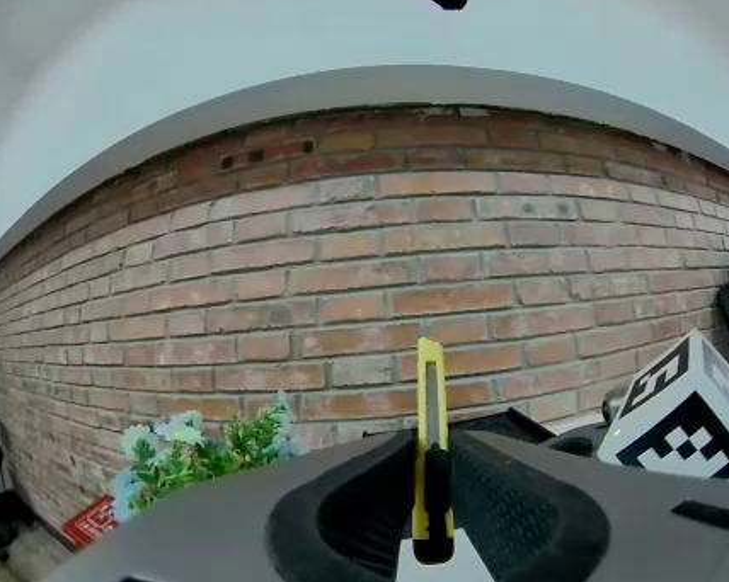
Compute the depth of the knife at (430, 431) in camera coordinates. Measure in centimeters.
About 10.8 cm.

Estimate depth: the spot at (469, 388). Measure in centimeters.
About 42.4 cm.

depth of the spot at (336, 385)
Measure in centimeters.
About 46.3 cm.

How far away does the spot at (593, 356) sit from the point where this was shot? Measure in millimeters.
About 388 mm.

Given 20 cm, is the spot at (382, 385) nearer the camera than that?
No.

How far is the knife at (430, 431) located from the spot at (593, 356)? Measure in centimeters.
About 52.5 cm.

